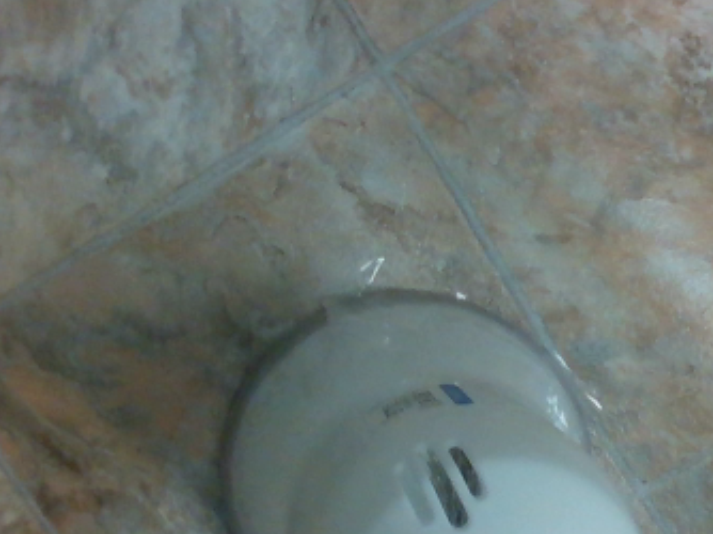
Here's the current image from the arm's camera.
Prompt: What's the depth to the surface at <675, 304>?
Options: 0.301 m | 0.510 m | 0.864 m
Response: 0.510 m

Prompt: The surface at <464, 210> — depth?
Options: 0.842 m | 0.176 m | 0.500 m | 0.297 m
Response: 0.500 m

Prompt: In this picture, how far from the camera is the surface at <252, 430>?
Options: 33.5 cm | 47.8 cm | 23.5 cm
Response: 47.8 cm

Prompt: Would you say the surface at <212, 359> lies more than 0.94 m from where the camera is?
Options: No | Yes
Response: No

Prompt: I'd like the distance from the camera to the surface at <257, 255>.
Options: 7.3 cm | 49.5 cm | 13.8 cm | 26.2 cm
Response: 49.5 cm

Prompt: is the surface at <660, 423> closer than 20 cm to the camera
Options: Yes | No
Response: No

